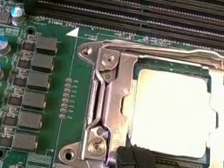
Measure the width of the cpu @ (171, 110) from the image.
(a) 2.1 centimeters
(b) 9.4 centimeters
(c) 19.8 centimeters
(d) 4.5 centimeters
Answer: d
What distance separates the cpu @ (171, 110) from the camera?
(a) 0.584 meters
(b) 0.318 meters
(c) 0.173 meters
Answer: c
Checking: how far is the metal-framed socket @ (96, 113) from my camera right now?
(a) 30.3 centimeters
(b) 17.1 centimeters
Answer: b
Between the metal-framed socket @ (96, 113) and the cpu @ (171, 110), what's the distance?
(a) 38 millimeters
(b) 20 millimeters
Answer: a
